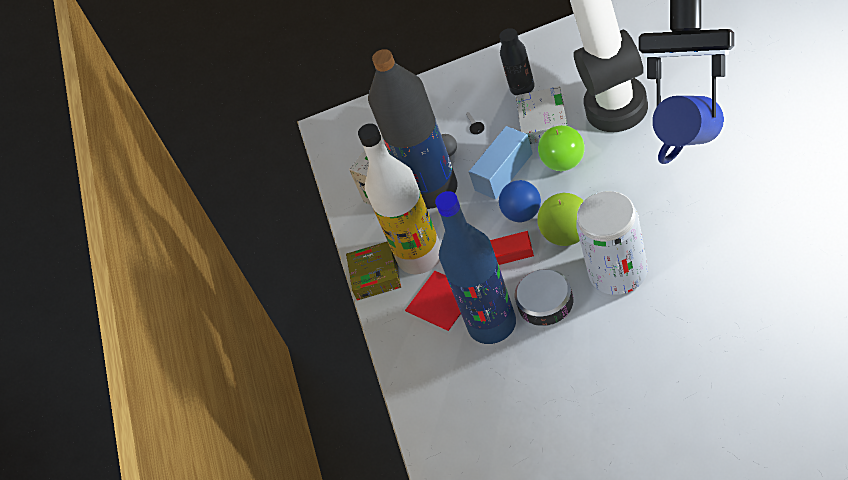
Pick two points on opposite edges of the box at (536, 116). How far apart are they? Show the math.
Physical size ≈ 7.6 cm
Opposite edges: (519, 120), (564, 111)
Size in pixels = √((564 - 519)² + (120 - 111)²) = 46 px
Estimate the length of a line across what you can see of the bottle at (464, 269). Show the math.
Physical size ≈ 7.3 cm
Opposite edges: (446, 276), (495, 258)
Size in pixels = √((495 - 446)² + (276 - 258)²) = 52 px
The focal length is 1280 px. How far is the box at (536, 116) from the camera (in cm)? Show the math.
Distance from the camera = focal length · physical size / size in pixels = 1280 · 7.6 / 46 = 211.5 cm
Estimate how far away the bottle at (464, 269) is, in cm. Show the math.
Distance from the camera = focal length · physical size / size in pixels = 1280 · 7.3 / 52 = 179.7 cm
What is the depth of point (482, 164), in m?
2.07
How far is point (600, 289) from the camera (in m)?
1.92
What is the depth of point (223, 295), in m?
2.29
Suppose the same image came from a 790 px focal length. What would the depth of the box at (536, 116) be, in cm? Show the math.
Distance from the camera = focal length · physical size / size in pixels = 790 · 7.6 / 46 = 130.5 cm
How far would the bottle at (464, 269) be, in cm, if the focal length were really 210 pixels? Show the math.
Distance from the camera = focal length · physical size / size in pixels = 210 · 7.3 / 52 = 29.5 cm
